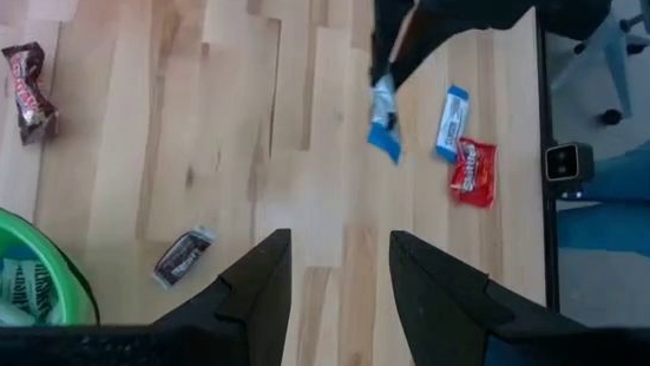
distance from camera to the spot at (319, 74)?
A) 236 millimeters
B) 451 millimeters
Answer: B) 451 millimeters
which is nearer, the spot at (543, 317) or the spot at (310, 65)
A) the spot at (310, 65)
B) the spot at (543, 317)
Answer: B) the spot at (543, 317)
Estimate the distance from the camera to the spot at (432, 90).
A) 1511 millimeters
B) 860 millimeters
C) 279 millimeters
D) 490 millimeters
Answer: D) 490 millimeters
